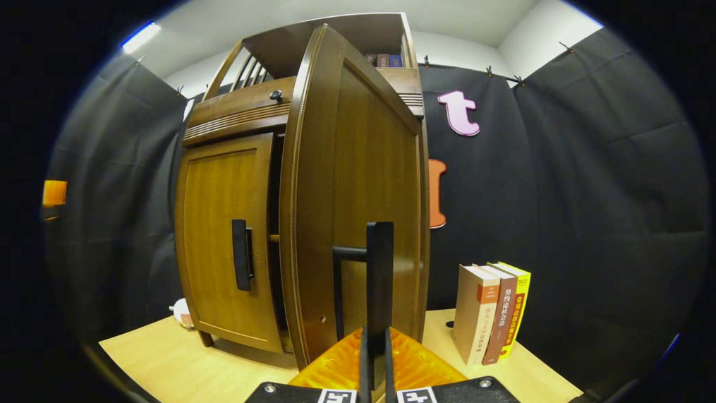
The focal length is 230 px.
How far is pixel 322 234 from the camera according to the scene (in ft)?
0.50

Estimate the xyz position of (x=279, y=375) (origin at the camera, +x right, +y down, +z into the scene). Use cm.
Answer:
(-20.6, 47.0, 36.9)

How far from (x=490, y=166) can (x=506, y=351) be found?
0.89 metres

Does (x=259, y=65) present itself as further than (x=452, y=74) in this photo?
No

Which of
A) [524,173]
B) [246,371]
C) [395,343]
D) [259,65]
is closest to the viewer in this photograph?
[395,343]

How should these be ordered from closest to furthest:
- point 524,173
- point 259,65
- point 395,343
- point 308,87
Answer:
point 395,343
point 308,87
point 259,65
point 524,173

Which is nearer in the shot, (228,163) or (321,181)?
(321,181)

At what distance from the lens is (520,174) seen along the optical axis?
900 millimetres

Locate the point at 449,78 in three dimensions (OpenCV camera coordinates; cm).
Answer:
(49.5, -80.9, 102.8)

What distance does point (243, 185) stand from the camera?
15.94 inches

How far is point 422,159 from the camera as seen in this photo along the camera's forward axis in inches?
15.21

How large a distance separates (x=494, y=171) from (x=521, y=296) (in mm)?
732

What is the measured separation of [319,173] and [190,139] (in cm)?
50.3

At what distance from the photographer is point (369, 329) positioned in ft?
0.37

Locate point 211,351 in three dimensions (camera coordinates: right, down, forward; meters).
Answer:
(-0.446, 0.470, 0.408)

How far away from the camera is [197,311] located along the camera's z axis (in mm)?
395

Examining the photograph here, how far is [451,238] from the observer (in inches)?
36.51

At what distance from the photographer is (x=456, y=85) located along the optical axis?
1.02 m

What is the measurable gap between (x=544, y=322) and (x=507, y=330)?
0.66m

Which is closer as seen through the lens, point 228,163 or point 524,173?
point 228,163

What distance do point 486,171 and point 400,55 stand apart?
27.35 inches

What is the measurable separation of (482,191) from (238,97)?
1.01m

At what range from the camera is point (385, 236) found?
0.429 feet
